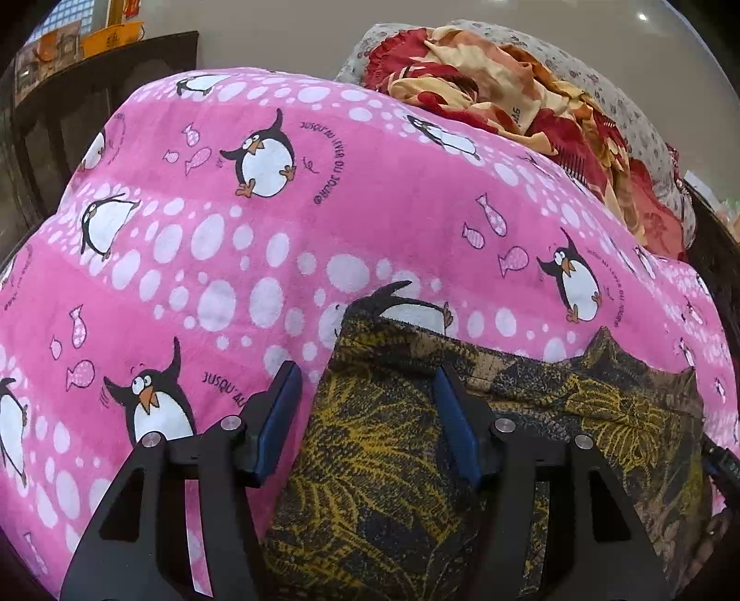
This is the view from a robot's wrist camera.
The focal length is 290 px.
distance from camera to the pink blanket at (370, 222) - 4.9 in
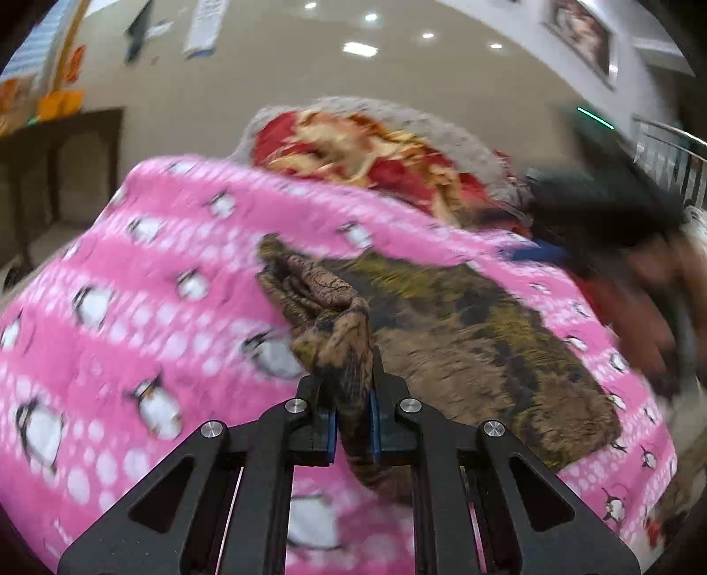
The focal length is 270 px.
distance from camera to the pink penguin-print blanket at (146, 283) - 7.9 in
